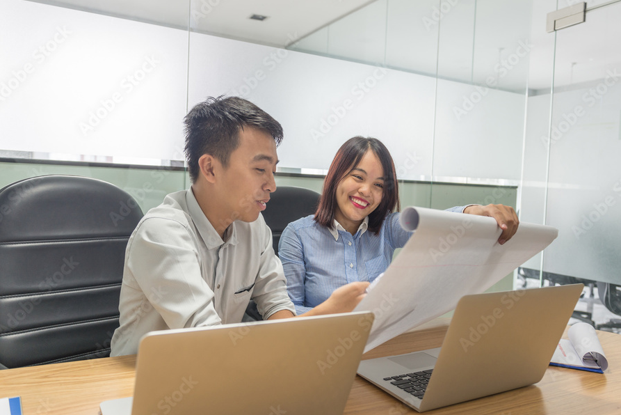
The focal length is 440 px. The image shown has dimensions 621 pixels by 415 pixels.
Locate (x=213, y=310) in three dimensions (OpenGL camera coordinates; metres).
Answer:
(-0.19, -0.20, -0.86)

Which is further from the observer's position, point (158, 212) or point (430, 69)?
point (430, 69)

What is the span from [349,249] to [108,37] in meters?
1.37

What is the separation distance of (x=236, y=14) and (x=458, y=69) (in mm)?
1470

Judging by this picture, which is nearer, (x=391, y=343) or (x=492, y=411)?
(x=492, y=411)

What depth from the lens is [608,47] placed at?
7.52ft

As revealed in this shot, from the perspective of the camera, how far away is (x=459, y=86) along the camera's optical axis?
2.87 metres

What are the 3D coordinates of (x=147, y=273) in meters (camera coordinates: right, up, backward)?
(-0.34, -0.14, -0.91)

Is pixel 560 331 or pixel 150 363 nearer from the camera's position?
pixel 150 363

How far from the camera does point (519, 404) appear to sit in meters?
0.73

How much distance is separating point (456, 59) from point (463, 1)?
0.36m

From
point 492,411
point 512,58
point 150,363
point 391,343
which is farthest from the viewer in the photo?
point 512,58

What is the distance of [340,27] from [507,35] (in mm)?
1027

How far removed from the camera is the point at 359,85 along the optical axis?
274 centimetres

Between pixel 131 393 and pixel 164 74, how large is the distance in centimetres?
163

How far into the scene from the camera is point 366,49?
2.79 meters

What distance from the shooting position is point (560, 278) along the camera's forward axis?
2563 millimetres

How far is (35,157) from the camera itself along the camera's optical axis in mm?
1767

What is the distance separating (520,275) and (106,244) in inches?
99.6

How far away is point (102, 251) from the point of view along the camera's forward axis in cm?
127

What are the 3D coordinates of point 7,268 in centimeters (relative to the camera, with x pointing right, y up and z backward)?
(-75, -15, -108)

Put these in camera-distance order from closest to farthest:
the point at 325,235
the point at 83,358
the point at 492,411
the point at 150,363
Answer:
the point at 150,363
the point at 492,411
the point at 83,358
the point at 325,235

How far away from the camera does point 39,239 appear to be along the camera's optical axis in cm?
116
